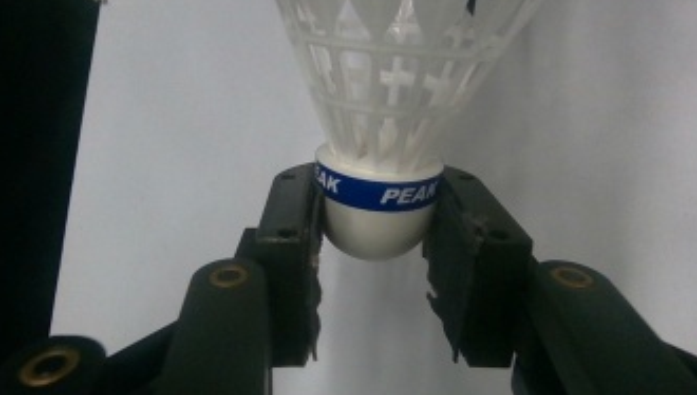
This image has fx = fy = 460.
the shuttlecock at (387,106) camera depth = 6.5 cm
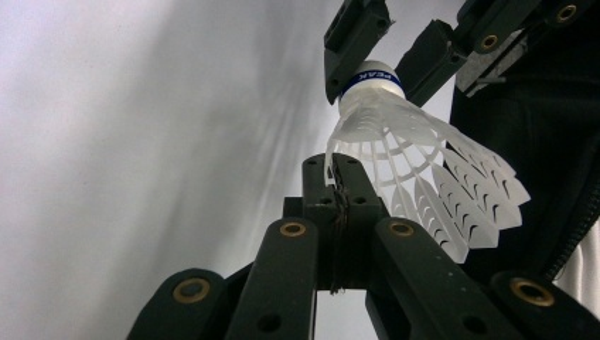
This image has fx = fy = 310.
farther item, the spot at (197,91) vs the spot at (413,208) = the spot at (197,91)
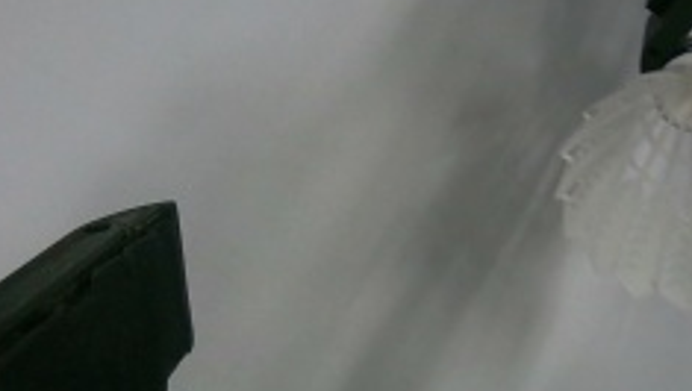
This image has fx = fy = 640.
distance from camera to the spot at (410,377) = 21.1 cm
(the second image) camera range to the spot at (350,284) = 8.6 cm
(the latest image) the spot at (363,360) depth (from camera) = 21.2 cm
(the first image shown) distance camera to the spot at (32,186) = 15.9 cm
